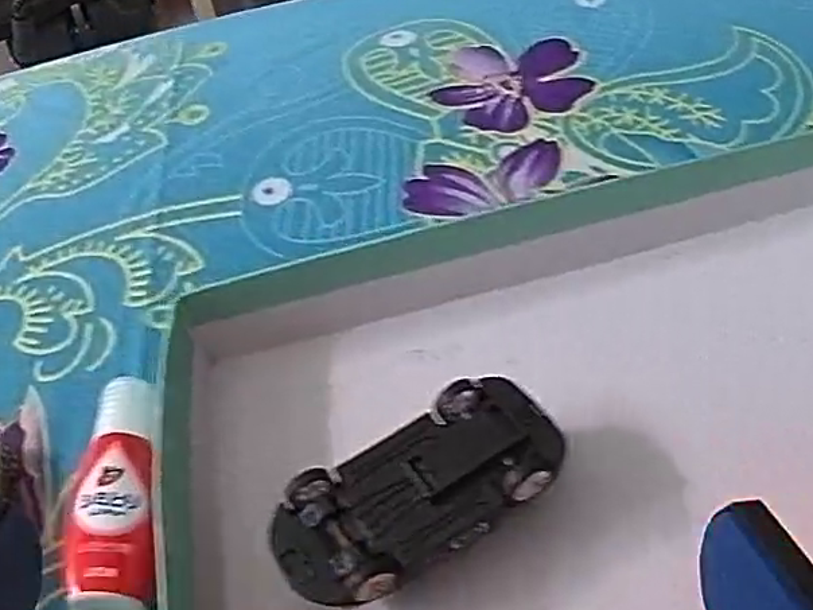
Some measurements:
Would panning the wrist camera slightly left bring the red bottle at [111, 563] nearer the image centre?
yes

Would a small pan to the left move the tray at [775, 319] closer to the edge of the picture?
yes

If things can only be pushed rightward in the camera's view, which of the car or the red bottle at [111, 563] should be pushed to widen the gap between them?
the car

